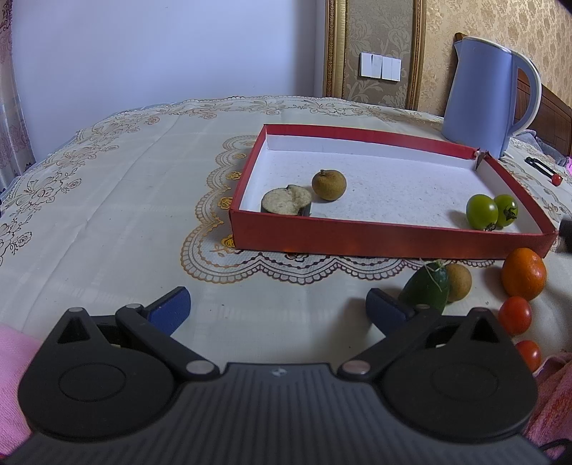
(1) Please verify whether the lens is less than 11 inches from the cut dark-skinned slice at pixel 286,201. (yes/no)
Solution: yes
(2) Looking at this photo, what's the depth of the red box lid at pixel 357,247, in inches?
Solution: 6.8 inches
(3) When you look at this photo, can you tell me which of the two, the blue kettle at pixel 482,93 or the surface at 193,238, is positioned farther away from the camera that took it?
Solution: the blue kettle at pixel 482,93
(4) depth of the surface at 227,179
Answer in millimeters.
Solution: 265 millimeters
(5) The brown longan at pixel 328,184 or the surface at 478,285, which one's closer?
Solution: the surface at 478,285
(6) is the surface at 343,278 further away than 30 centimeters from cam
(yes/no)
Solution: no
